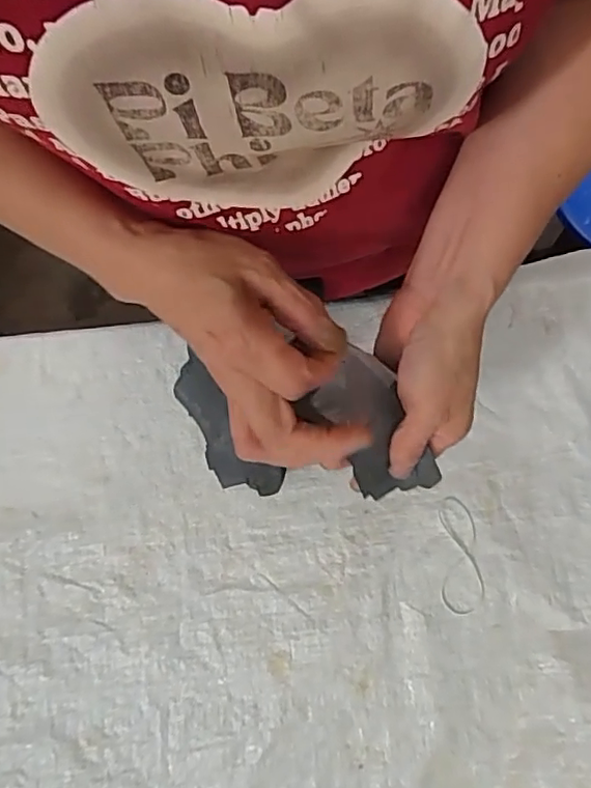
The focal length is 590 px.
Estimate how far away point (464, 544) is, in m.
0.487
